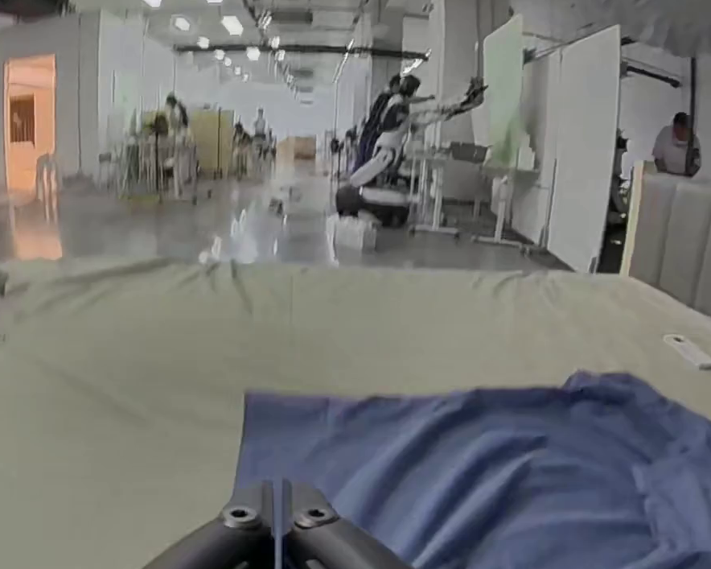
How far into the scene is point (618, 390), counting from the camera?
Approx. 61.1cm
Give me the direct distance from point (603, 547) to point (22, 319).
Approx. 94.7cm
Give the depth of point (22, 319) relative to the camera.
Approx. 69.9cm
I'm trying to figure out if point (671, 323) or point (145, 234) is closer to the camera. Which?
Point (671, 323)
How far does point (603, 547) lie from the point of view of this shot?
Approx. 36.0cm
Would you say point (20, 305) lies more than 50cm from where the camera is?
Yes
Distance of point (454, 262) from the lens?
Approx. 334.1cm
